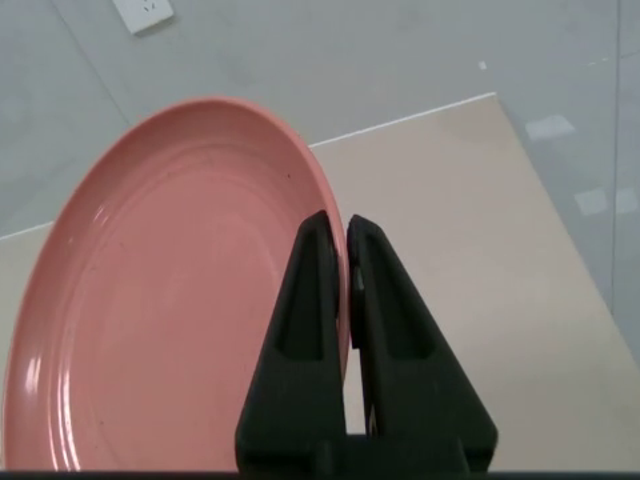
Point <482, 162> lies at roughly 53.0 centimetres from the camera.
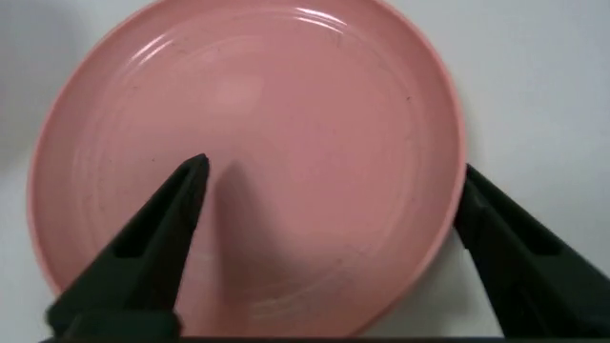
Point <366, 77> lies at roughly 14.0 centimetres from the camera.
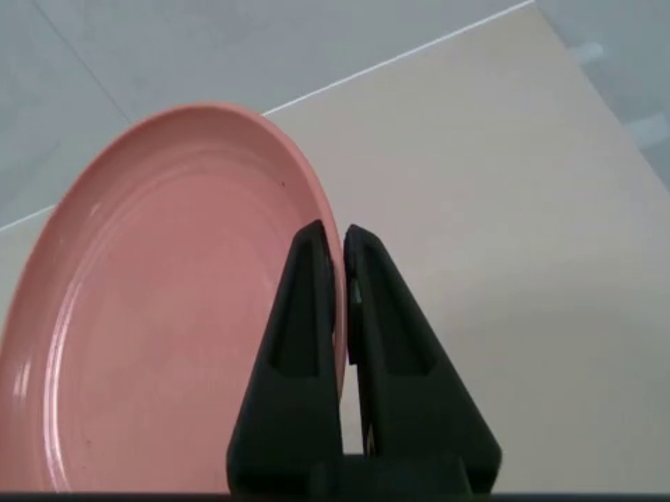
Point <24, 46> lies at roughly 62.1 centimetres from the camera.
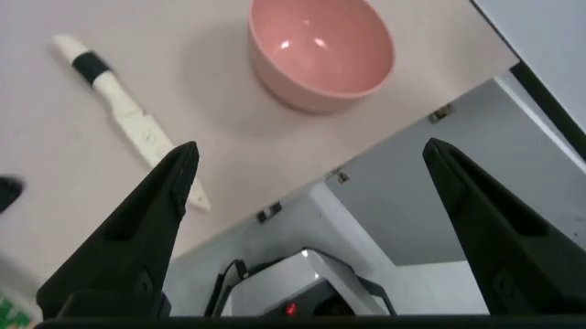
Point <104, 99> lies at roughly 27.9 centimetres from the camera.
